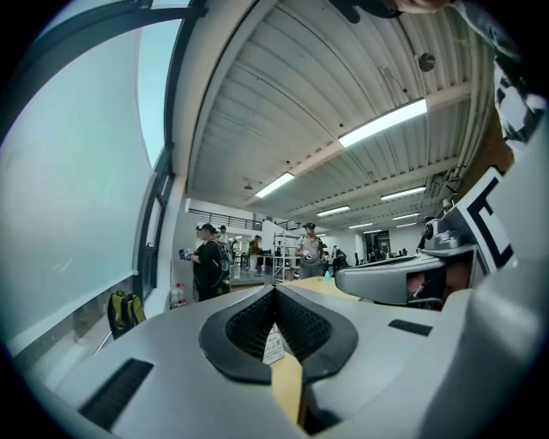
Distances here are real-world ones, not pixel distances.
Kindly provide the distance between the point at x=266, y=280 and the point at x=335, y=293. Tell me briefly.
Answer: 3.30 m
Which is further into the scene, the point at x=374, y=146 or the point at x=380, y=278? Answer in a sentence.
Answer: The point at x=374, y=146 is deeper.
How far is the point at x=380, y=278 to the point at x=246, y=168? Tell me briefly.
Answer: 2.88 m
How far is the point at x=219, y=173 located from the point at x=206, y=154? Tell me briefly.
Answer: Roughly 0.65 m.
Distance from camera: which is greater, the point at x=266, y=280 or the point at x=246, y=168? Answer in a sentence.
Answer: That's the point at x=266, y=280.
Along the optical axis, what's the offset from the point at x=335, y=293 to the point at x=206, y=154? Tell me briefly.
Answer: 1.04 m more distance.
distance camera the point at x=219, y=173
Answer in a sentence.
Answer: It's about 2.78 m away.
